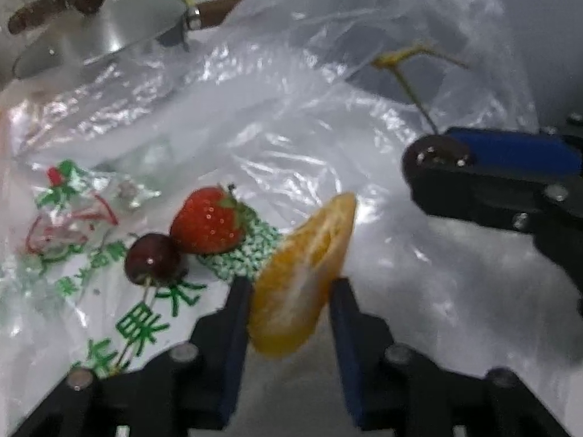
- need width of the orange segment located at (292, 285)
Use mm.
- 22 millimeters
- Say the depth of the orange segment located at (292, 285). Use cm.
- 11.1 centimeters
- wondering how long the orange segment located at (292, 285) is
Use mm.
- 58 millimeters
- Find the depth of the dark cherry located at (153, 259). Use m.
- 0.150 meters
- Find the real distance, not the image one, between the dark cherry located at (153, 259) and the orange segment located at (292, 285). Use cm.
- 7.5 centimeters
